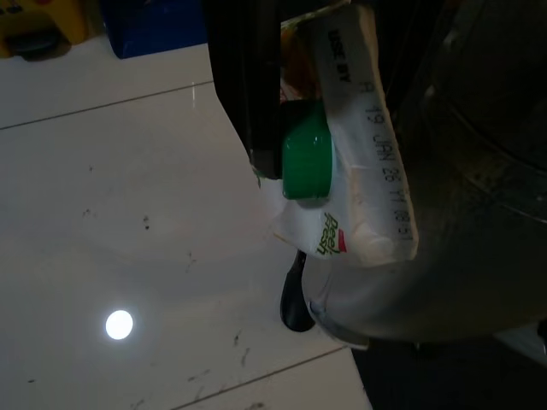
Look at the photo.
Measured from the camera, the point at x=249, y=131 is 8 centimetres away.
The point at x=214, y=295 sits 59 centimetres from the camera.
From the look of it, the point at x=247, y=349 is 58 centimetres from the camera.
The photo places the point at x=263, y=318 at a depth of 58 centimetres.
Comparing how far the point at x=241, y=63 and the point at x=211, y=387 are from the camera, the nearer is the point at x=241, y=63.
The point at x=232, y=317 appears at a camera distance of 58 centimetres.
